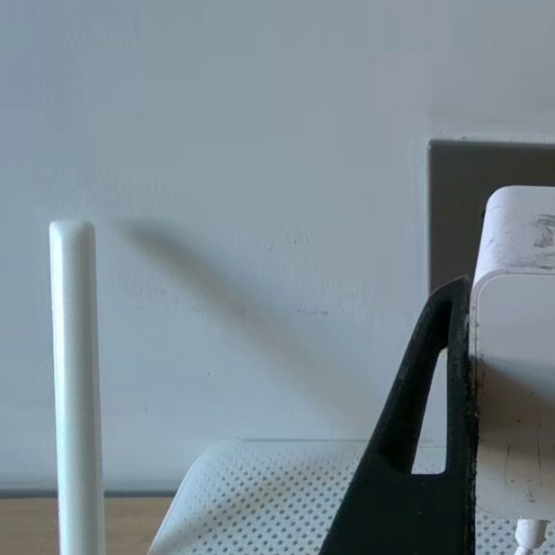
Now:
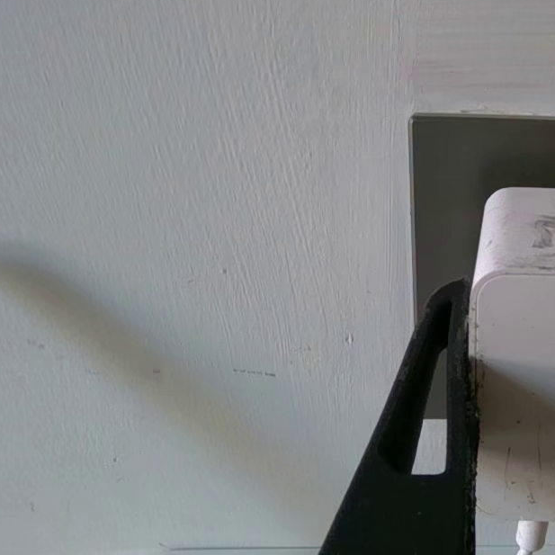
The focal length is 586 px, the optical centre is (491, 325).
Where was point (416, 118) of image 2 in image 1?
[432, 143]
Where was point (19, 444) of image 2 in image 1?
[141, 362]
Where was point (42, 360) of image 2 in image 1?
[163, 301]
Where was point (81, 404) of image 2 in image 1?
[188, 333]
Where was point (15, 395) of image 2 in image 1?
[141, 326]
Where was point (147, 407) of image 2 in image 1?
[235, 336]
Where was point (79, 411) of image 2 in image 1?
[186, 338]
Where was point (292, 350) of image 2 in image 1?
[341, 296]
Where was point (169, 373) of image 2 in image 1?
[253, 312]
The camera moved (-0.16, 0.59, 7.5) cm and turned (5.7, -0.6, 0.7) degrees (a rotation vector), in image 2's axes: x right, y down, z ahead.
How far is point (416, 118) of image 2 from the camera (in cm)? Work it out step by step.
In image 1: (432, 143)
Lens distortion: small
With the camera's turn undone = (432, 143) rotated by (-5.7, 0.6, -0.7) degrees = (438, 206)
Shift in y = 206 - 118 = 88 px
Pixels from centre = 206 - 325 = -119 px
Depth = (focal length * move down - pixels from centre * move ahead) / shift = (586 * 0.59 - (-119) * 7.5) / 88 = (345.74 - (-892.5)) / 88 = 1238.24 / 88 = 14.1 cm
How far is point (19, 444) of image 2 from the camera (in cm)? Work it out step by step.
In image 1: (141, 362)
Lens distortion: small
With the camera's turn undone = (141, 362) rotated by (-5.7, 0.6, -0.7) degrees = (146, 425)
Shift in x = 146 - 19 = 127 px
Pixels from centre = 146 - 491 = -345 px
Depth = (focal length * move right - pixels from centre * move ahead) / shift = (586 * (-0.16) - (-345) * 7.5) / 127 = (-93.76 - (-2587.5)) / 127 = 2493.74 / 127 = 19.6 cm
